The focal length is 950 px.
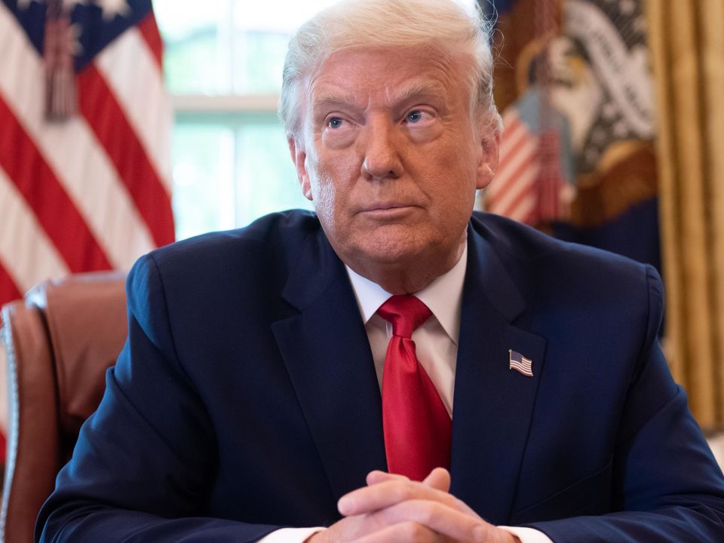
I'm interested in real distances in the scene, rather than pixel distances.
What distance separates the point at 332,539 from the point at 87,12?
2.48m

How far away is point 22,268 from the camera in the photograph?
3.25 metres

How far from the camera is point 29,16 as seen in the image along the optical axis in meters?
3.25

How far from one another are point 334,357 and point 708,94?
7.01 ft

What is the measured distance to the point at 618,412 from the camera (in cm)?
161

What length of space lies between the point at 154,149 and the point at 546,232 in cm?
140

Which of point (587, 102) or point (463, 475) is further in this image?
point (587, 102)

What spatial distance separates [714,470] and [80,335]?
1.18m

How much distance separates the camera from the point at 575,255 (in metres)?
1.82

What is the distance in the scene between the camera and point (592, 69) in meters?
3.29

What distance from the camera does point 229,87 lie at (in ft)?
11.8

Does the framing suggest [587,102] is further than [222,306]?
Yes

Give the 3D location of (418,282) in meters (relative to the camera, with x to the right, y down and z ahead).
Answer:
(0.10, 0.02, 1.72)

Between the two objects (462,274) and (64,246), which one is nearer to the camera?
(462,274)

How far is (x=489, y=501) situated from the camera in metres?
1.54

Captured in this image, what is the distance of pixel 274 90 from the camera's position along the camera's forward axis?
11.8 feet

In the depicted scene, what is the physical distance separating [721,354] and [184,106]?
6.98 ft

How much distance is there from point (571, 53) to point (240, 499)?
225cm

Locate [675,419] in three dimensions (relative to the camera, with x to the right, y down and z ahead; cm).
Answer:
(55, 26, 166)

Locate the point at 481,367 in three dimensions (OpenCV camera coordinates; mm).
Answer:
(207, 166, 1634)

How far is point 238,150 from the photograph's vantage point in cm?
365
